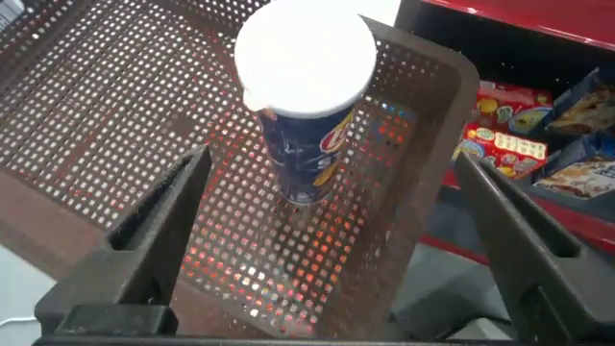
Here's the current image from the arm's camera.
How far back from the lens is the point at column 551, row 302? Use a full sentence. In camera coordinates, the point at column 551, row 302 has a depth of 2.9 in.
How far into the scene is the point at column 322, row 59, counting from the camera? Use a full sentence. The z-distance from the camera to the point at column 322, row 59 is 6.2 in.
in the picture how much farther away the point at column 574, row 193 is than the point at column 208, row 246
Use a full sentence. From the camera, the point at column 574, row 193 is more distant than the point at column 208, row 246 by 12.2 in.
I'm trying to tell which is farther from the camera, the point at column 98, row 65 or the point at column 304, row 39. Use a full sentence. Between the point at column 98, row 65 and the point at column 304, row 39, the greater distance from the camera belongs to the point at column 98, row 65.
